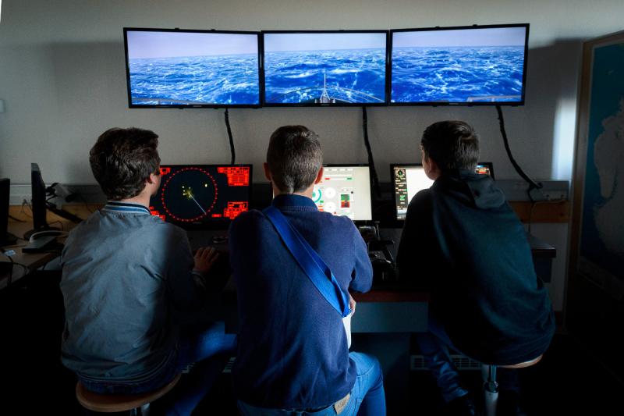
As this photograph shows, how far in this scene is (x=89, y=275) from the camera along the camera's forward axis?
1.31m

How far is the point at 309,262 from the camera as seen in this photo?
1.14 m

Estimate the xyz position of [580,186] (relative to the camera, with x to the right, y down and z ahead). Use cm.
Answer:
(145, -11, 256)

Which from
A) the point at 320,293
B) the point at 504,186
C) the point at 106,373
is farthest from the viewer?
the point at 504,186

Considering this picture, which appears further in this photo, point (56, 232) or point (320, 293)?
point (56, 232)

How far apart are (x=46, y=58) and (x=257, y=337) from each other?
7.25 ft

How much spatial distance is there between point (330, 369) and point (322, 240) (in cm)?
32

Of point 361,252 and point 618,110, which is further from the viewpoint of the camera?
point 618,110

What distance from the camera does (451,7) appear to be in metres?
2.51

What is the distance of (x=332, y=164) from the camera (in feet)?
7.88

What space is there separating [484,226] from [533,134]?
1450 mm

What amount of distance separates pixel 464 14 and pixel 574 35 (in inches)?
24.1

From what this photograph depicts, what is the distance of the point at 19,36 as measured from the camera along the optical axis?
2.54 meters

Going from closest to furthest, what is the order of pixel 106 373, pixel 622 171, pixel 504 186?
pixel 106 373 → pixel 622 171 → pixel 504 186

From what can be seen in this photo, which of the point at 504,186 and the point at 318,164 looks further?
the point at 504,186

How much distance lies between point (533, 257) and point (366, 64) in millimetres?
1204

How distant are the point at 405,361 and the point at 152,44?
1.84 metres

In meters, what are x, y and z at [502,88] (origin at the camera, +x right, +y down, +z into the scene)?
(0.95, -0.60, 2.36)

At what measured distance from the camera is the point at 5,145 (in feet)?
8.70

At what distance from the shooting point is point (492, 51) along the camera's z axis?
7.63 feet

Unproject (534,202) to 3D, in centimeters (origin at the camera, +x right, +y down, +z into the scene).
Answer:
(125, -3, 266)

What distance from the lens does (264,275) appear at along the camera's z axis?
1150 millimetres

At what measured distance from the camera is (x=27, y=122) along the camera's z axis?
2.62 m
